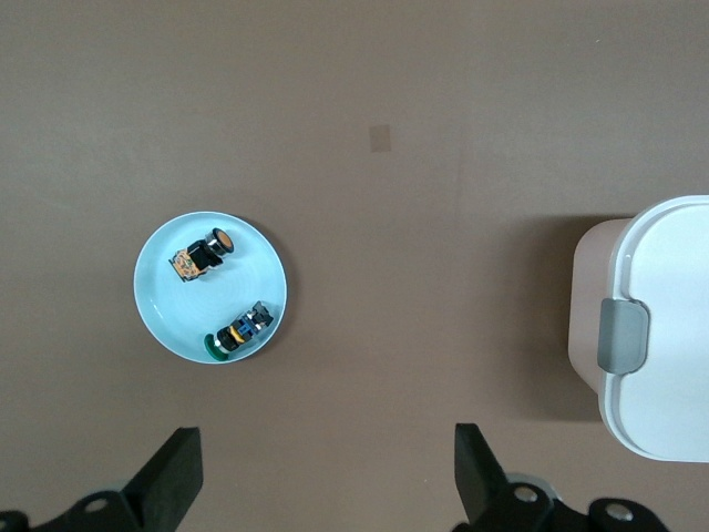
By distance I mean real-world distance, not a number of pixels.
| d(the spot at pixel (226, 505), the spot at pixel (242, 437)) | 10.2cm. |
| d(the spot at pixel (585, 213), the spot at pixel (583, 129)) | 9.6cm. |
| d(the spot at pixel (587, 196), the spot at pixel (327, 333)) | 34.8cm. |
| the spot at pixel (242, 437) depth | 55.4cm. |
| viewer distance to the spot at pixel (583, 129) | 48.7cm. |
